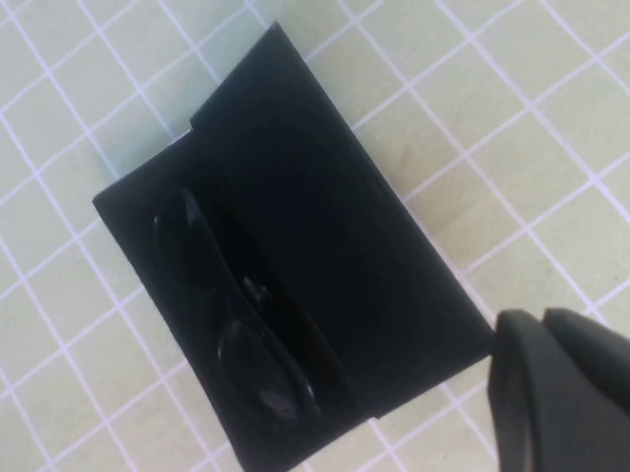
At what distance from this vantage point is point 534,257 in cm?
31.0

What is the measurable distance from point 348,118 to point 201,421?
18.3 cm

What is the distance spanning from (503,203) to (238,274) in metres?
0.144

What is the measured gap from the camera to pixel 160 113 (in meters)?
0.356

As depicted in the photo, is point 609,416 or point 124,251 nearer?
point 609,416

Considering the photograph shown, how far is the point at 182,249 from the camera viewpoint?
302 millimetres

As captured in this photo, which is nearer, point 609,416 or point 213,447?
point 609,416

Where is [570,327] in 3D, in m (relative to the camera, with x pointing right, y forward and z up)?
(0.045, 0.106, -0.014)

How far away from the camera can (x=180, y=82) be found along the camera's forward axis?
1.171ft

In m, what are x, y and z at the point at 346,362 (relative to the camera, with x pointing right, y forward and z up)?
(0.016, 0.277, -0.053)

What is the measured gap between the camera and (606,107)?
316 mm

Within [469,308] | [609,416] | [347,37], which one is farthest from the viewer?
[347,37]

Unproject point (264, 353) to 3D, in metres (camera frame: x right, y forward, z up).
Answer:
(-0.023, 0.287, -0.050)

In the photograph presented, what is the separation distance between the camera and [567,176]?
315 millimetres

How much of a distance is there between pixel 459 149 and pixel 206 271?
0.150 meters

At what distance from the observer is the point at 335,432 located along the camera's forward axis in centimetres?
27.7

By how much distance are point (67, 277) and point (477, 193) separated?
23.5 cm

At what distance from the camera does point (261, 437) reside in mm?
281

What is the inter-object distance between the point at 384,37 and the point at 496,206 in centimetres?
11.4

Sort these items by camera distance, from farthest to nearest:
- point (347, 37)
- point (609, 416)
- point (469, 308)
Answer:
point (347, 37) > point (469, 308) > point (609, 416)

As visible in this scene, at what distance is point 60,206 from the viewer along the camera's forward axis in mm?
356

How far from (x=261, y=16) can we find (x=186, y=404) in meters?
0.227
